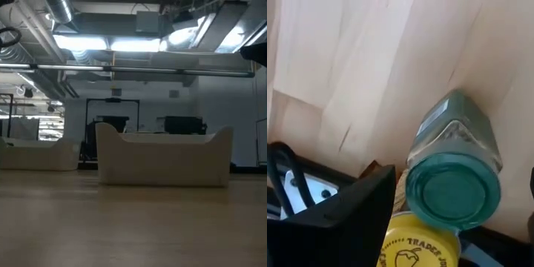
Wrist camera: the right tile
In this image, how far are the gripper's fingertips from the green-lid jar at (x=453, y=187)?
0.2in.
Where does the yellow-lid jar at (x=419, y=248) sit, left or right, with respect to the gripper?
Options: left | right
left
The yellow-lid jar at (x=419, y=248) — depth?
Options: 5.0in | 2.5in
5.0in
